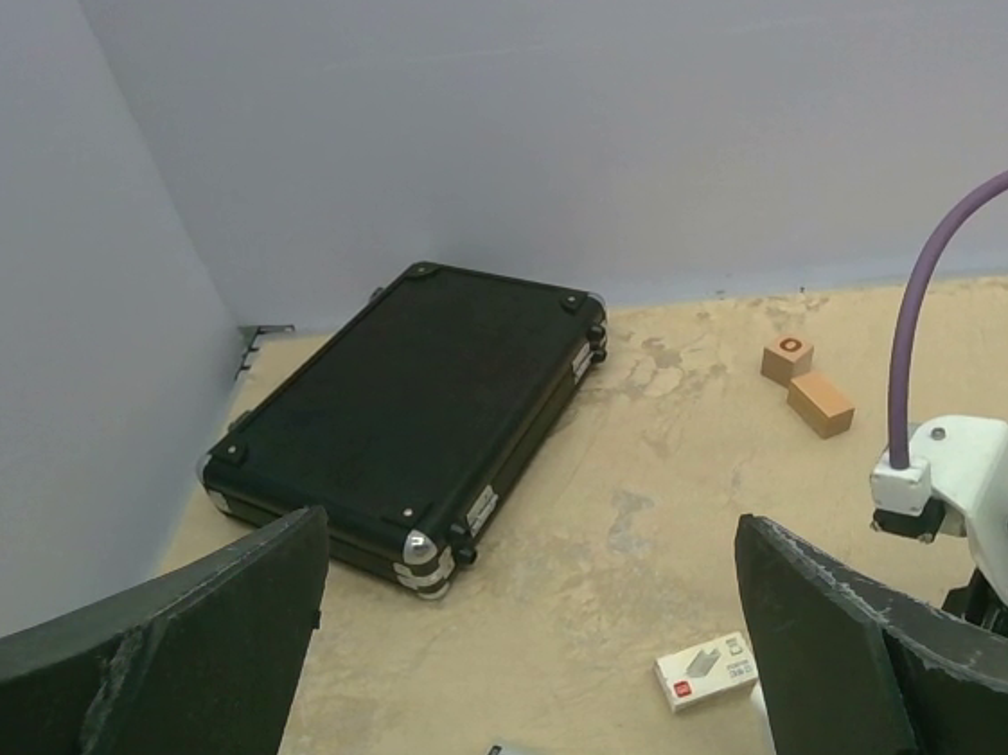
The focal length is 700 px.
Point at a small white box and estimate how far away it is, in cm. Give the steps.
Location: (721, 666)
Edges: (697, 646), (715, 695)
Apparent span = sqrt((715 - 697)^2 + (695 - 646)^2) = 52 px
True span ≈ 2.9 cm
Distance from the camera = focal length * true span / apparent span = 700 * 2.9 / 52 = 39.0 cm
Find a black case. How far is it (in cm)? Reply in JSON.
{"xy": [412, 423], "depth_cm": 51.0}
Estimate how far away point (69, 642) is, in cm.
7.7
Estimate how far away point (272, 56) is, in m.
0.572
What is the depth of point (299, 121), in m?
0.607
